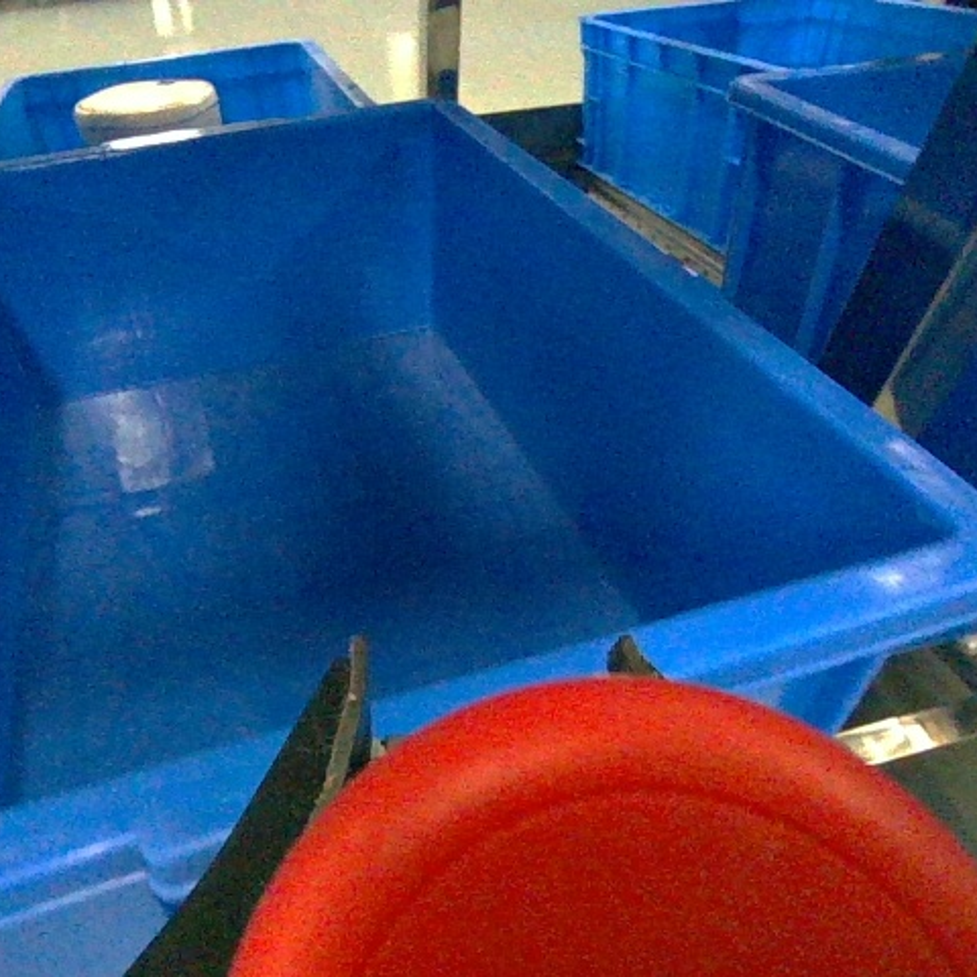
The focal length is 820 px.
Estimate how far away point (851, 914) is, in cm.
6.2
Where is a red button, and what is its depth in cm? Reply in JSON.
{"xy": [619, 845], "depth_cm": 6.6}
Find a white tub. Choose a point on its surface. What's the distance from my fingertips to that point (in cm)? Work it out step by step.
Where the fingertips would meet: pixel (481, 690), depth ≈ 10.0 cm
White tub: pixel (143, 104), depth ≈ 79.8 cm
Ahead = object depth - fingertip depth = 79.8 - 10.0 = 69.8 cm
Right of the fingertips ≈ -26.9 cm
Down from the fingertips ≈ -41.5 cm
Straight-line distance = √(ahead² + right² + down²) = √(69.8² + (-26.9)² + (-41.5)²) = 85.5 cm
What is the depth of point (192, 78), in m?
0.881
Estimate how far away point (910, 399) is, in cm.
33.3
